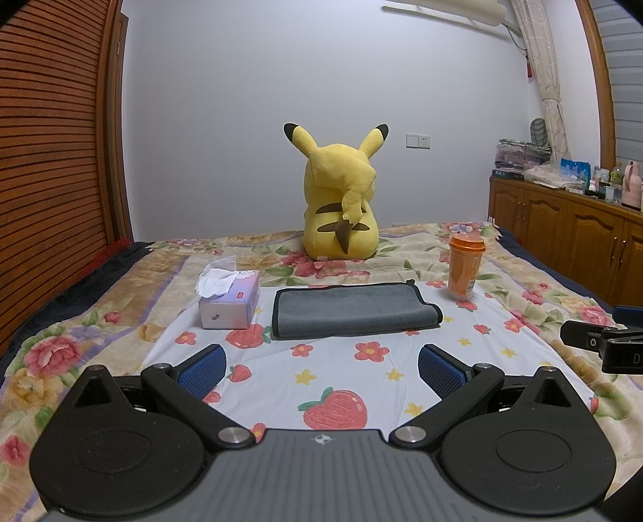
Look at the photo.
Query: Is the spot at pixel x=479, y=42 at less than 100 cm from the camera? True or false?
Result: false
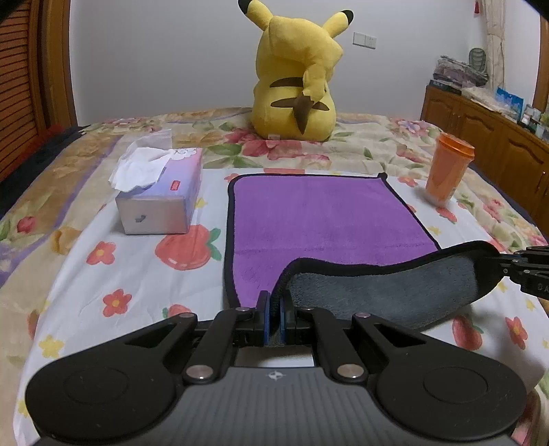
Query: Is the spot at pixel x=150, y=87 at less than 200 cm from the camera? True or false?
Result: true
